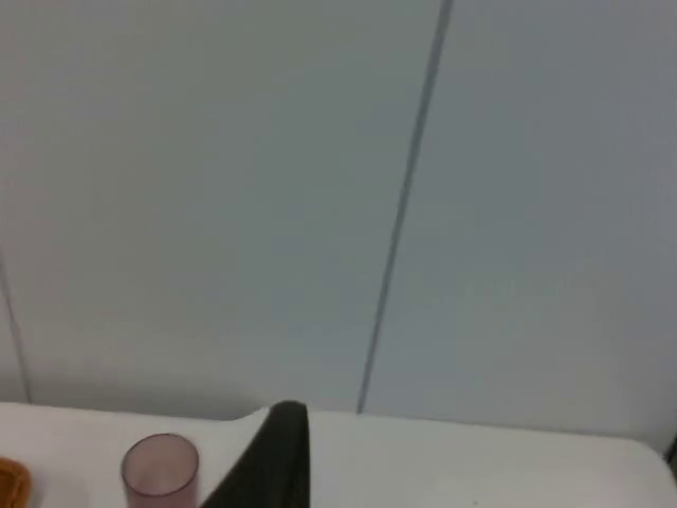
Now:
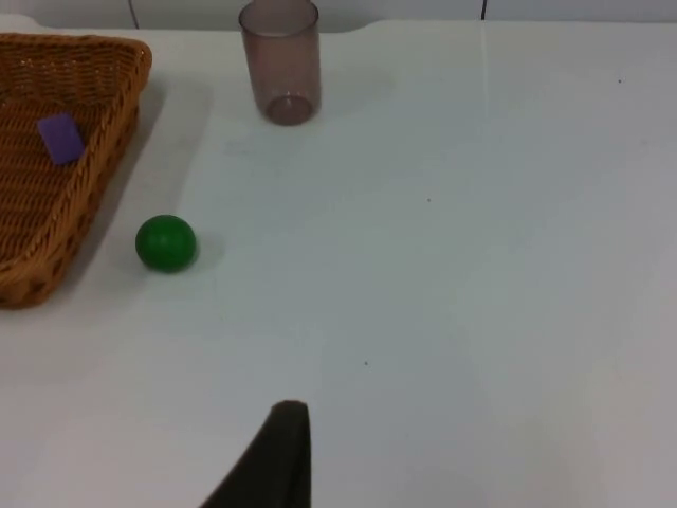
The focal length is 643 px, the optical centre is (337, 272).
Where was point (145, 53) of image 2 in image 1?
[24, 477]
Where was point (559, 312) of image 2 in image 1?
out of view
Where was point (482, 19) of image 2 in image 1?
[361, 411]
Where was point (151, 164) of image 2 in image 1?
out of view
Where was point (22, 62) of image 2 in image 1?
out of view
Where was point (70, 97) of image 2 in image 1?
out of view
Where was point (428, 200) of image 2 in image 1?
out of view
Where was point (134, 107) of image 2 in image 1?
out of view
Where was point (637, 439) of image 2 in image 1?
out of view
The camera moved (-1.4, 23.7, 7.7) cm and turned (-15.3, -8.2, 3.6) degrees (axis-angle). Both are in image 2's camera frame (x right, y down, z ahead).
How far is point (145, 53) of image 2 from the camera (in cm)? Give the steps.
In image 1: (24, 477)
Lens distortion: small
Corrected for the turn = (24, 477) rotated by (15.3, 8.2, -3.6) degrees = (150, 307)
Shift in y = 307 − 53 = 254 px
Pixels from centre = 307 − 272 = 35 px
Depth = (focal length × move down − pixels from centre × move ahead) / shift = (643 × 23.7 − 35 × 7.7) / 254 = (15239.1 − 269.5) / 254 = 14969.6 / 254 = 58.9 cm
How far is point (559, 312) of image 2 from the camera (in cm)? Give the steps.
In image 1: out of view, so can't triangulate
Depth ≈ 46.7 cm
